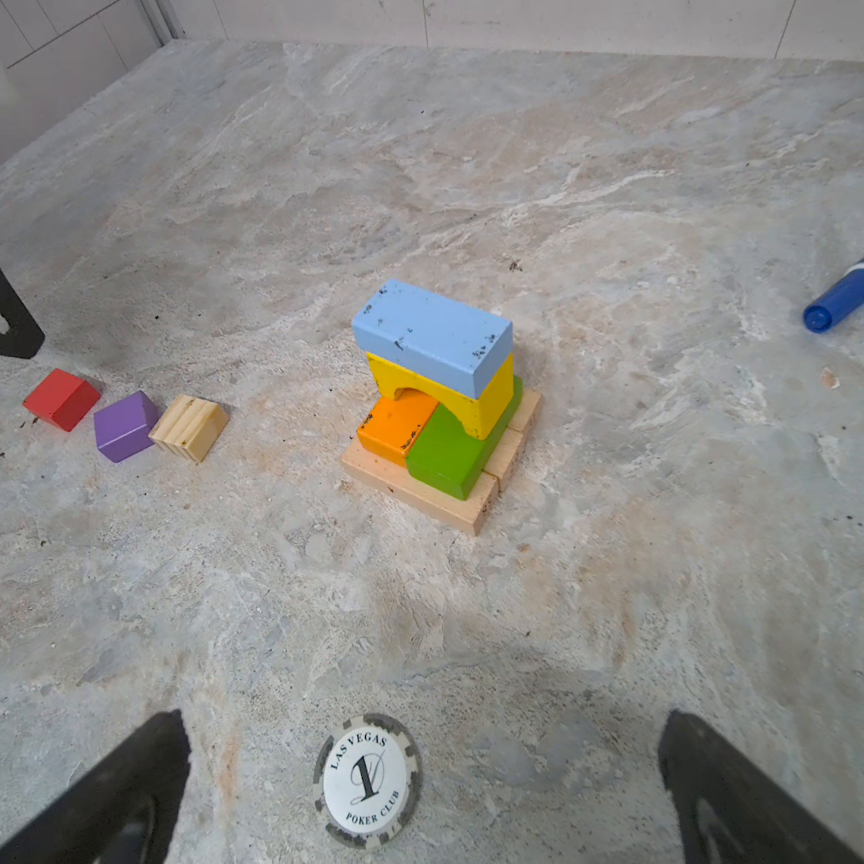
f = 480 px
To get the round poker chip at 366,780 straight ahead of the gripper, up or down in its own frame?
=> down
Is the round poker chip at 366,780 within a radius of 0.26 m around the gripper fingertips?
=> yes
